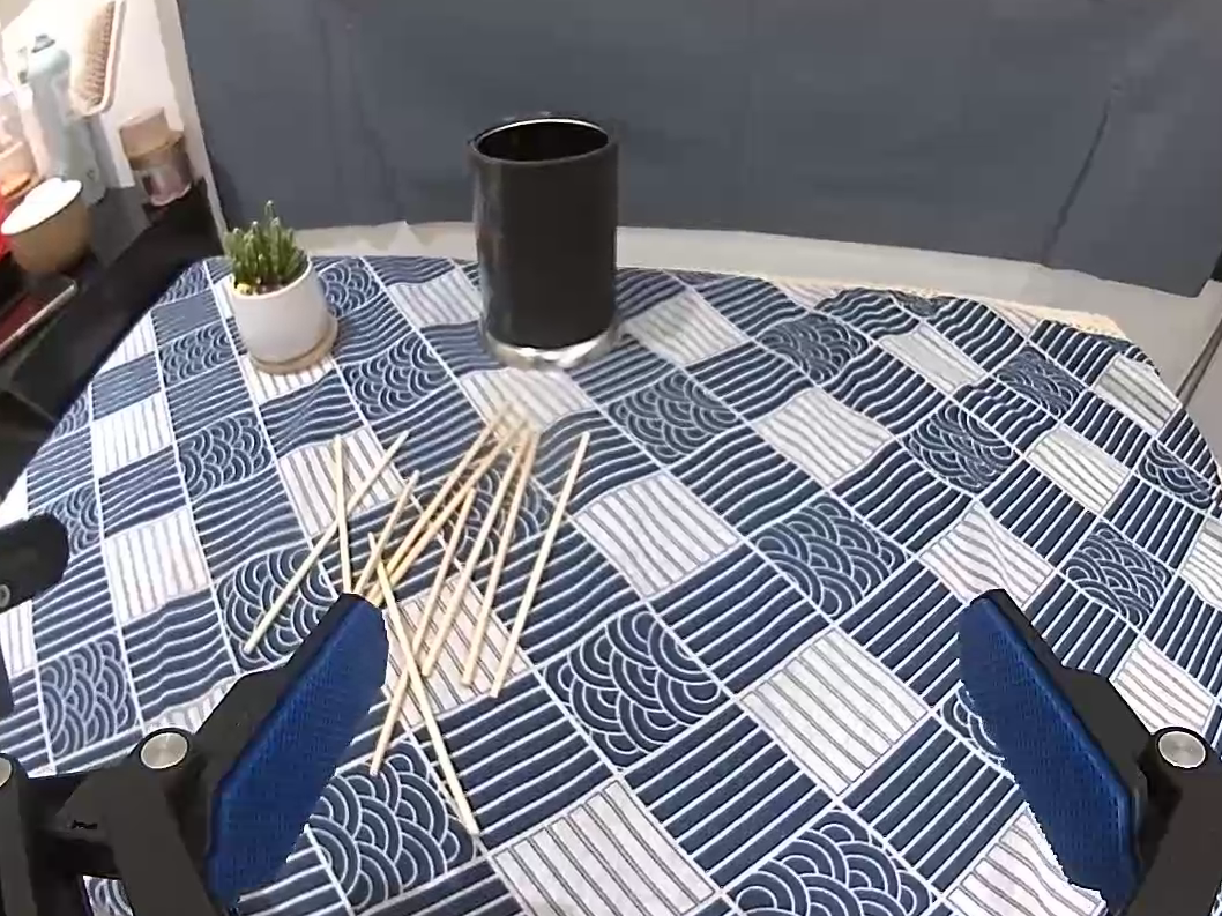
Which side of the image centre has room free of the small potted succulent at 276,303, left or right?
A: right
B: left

A

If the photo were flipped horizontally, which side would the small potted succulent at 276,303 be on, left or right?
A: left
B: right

B

